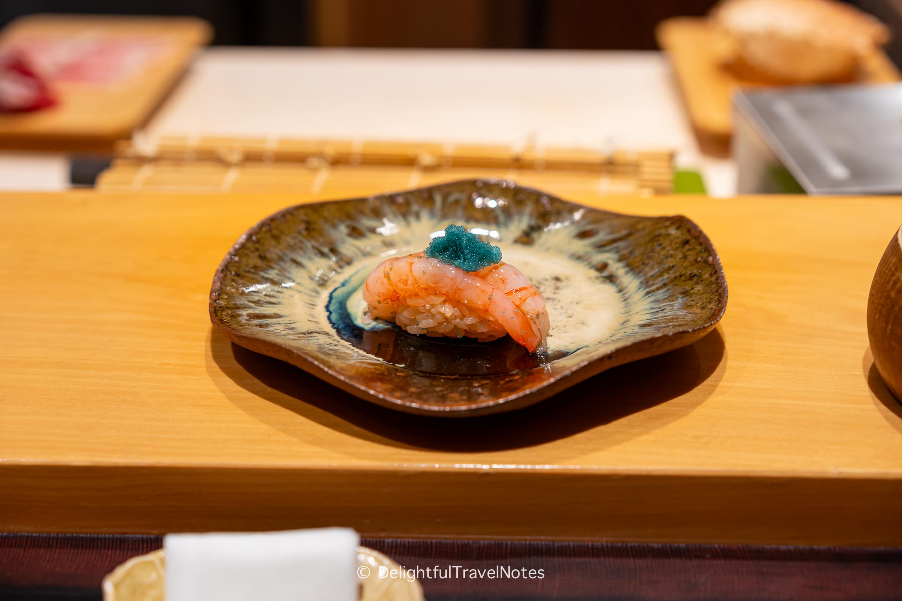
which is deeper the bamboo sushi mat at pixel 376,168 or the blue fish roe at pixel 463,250 the bamboo sushi mat
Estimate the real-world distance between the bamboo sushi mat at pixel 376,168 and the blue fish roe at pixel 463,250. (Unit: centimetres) 22 centimetres
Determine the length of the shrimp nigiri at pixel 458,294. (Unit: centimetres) 6 centimetres
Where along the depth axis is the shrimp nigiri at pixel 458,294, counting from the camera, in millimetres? 433 millimetres
